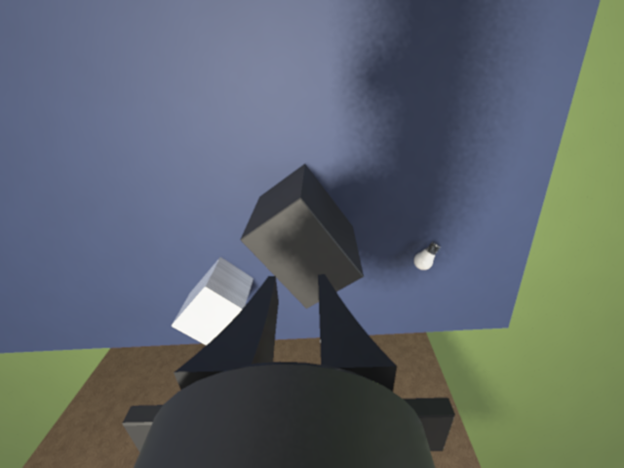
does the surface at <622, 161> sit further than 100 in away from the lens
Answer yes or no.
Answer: No
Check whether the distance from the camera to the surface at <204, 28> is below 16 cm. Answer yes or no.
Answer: No
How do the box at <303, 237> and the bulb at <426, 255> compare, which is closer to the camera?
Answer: The box
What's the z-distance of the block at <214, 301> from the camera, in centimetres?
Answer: Around 32.6 cm
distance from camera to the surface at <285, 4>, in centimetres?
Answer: Around 25.4 cm
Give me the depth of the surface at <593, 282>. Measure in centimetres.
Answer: Around 129.6 cm
